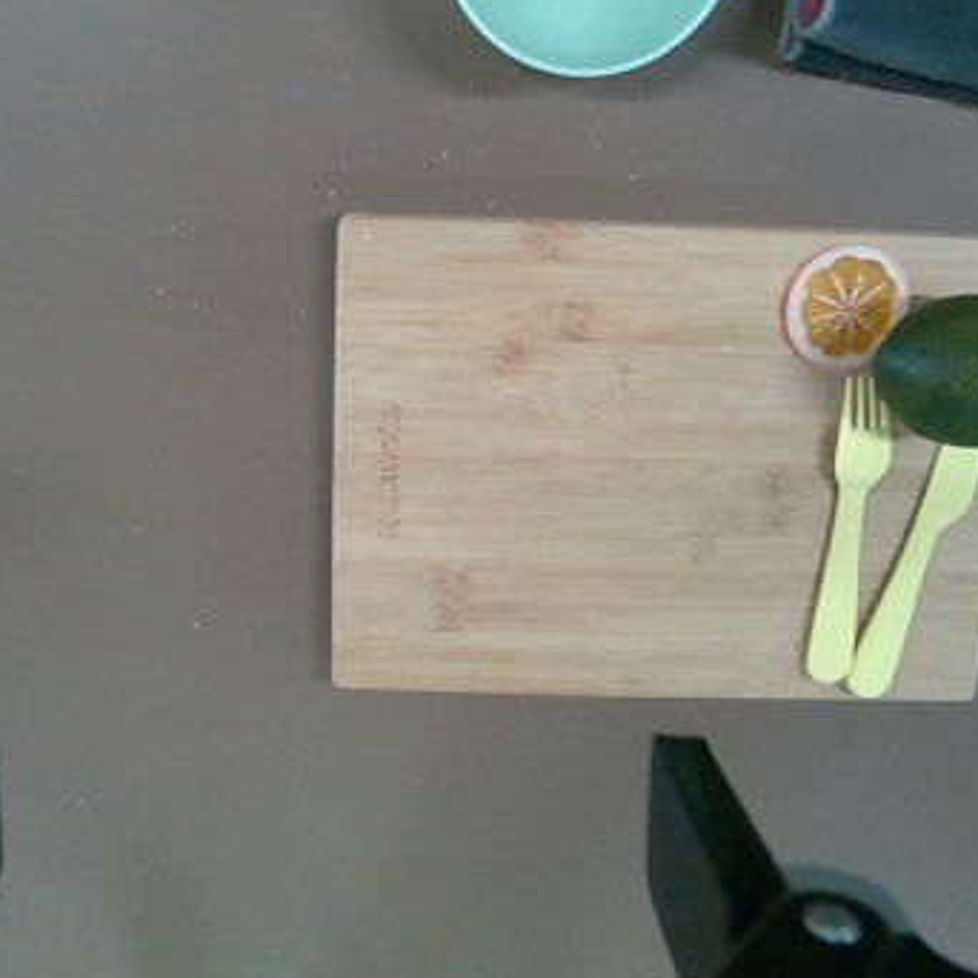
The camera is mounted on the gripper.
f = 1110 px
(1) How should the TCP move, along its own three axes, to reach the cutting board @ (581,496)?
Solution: Right: 9.8 centimetres; down: 4.9 centimetres; forward: 36.6 centimetres
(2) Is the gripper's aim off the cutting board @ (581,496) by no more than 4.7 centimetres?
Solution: No
